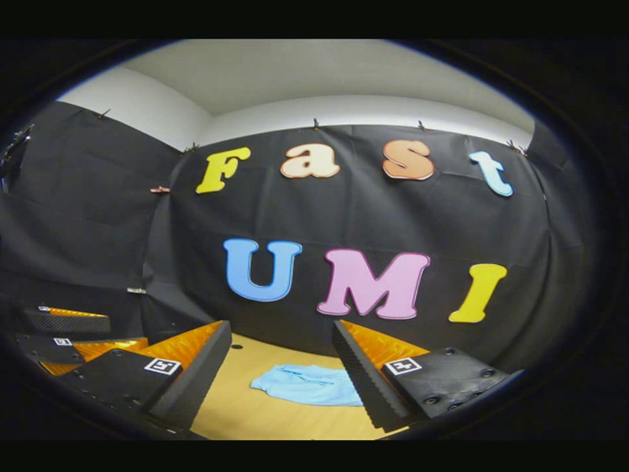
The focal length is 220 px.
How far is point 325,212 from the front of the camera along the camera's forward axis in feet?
2.592

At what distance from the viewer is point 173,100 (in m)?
0.965

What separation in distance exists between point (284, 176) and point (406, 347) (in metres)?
0.876

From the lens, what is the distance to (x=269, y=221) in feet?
2.724

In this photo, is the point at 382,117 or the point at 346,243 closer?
the point at 346,243

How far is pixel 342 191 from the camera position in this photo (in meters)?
0.793

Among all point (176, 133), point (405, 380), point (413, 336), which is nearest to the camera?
point (405, 380)

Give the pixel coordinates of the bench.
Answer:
(248, 412)

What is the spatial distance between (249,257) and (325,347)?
1.712ft

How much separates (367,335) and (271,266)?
717 millimetres

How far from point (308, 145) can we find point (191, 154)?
1.966 ft

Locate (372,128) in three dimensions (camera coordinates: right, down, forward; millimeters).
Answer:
(301, -586, 870)

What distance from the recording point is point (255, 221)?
0.834m

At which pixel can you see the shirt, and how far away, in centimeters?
(306, 385), 57.5 centimeters

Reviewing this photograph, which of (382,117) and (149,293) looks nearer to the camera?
(149,293)

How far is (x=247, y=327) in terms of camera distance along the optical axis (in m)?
0.779

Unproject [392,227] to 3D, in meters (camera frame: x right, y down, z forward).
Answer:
(0.276, -0.036, 0.708)

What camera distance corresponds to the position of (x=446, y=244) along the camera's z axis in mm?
648

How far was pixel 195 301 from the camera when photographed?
753 millimetres
